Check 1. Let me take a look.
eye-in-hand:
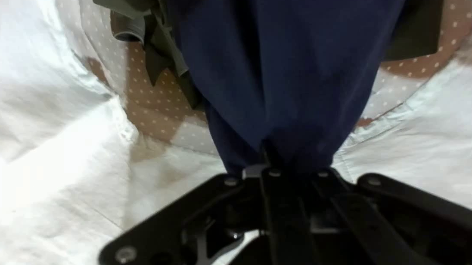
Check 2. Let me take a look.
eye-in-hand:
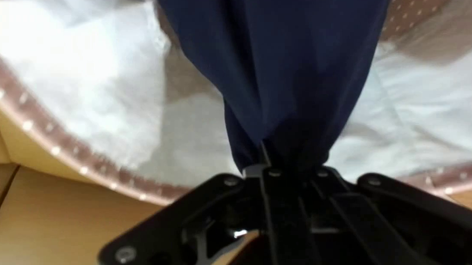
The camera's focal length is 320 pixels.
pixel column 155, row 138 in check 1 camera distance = 0.369 meters
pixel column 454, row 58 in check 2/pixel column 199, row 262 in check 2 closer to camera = pixel column 199, row 262 in check 2
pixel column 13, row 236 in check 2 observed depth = 1.069 meters
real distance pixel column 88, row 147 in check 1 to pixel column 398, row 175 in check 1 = 0.292 meters
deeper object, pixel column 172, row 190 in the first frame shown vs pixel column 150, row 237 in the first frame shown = pixel column 172, row 190 in the first frame shown
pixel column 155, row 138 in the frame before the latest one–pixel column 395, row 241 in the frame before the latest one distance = 0.318 meters
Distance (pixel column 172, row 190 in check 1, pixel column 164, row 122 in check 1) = 0.097 meters
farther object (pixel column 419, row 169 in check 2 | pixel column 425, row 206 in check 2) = pixel column 419, row 169 in check 2
